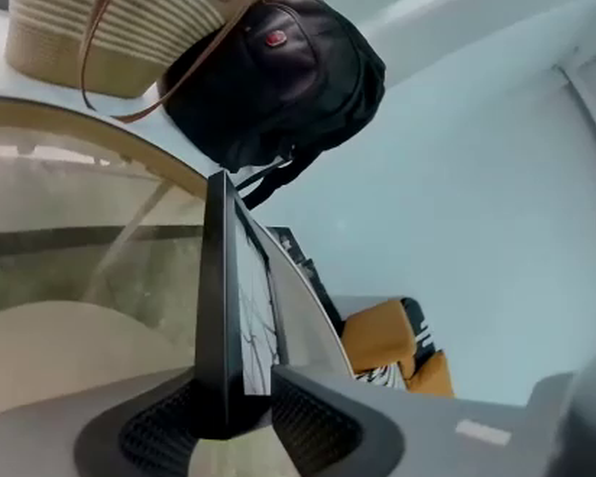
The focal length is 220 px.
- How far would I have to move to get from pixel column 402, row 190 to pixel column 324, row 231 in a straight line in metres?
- Just about 0.61 m.
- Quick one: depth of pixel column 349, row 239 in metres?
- Close to 1.60 m.
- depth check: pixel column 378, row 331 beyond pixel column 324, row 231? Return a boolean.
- False
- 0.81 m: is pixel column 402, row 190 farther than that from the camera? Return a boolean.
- True
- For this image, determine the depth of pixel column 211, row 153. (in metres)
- About 0.39 m.
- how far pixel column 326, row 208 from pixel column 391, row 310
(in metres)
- Somewhere around 0.82 m.
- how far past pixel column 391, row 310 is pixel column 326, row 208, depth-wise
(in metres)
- I'd say 0.24 m.
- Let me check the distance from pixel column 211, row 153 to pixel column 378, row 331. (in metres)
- They're about 1.19 m apart.
